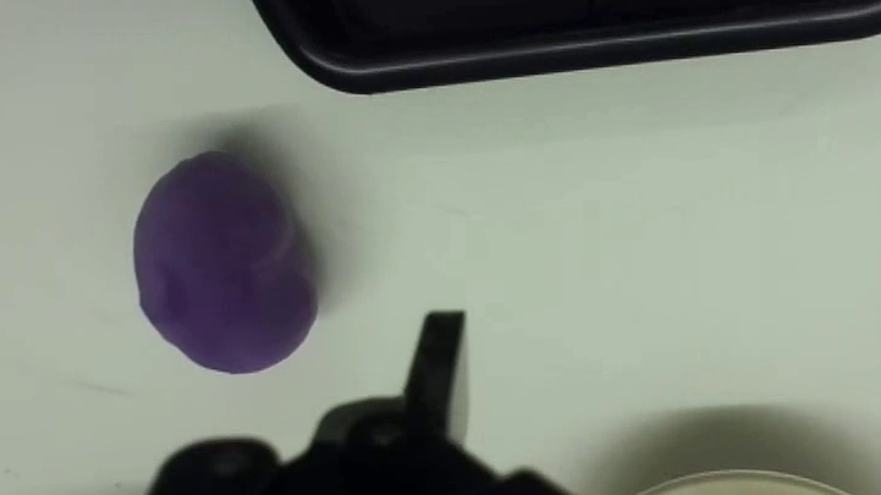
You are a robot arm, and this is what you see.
Any idea how wide the purple plush toy at x=227, y=298 is? Maybe 2.5 in.
depth from camera for the purple plush toy at x=227, y=298 13.3 in from the camera.
